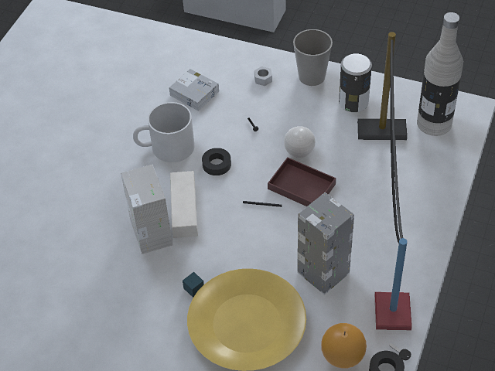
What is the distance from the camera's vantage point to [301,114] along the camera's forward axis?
2193 mm

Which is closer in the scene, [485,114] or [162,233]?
[162,233]

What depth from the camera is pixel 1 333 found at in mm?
1859

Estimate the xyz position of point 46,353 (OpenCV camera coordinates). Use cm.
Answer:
(-37.0, 31.0, 182.8)

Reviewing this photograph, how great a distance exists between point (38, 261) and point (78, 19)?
2.363 ft

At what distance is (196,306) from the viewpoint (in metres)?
1.86

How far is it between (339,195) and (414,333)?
0.35 m

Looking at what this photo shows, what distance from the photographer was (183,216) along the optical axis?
77.78 inches

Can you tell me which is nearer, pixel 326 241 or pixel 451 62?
pixel 326 241

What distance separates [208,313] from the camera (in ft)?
6.11

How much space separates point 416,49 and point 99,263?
1.91 m

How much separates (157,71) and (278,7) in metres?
1.37

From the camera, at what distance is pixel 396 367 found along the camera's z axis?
176.5 centimetres

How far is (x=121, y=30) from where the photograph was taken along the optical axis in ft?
7.84

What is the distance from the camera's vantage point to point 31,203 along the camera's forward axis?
2056 millimetres

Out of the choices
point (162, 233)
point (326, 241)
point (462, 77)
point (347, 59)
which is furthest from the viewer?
point (462, 77)

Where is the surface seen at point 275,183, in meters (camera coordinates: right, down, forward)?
(0.059, -0.004, 2.065)
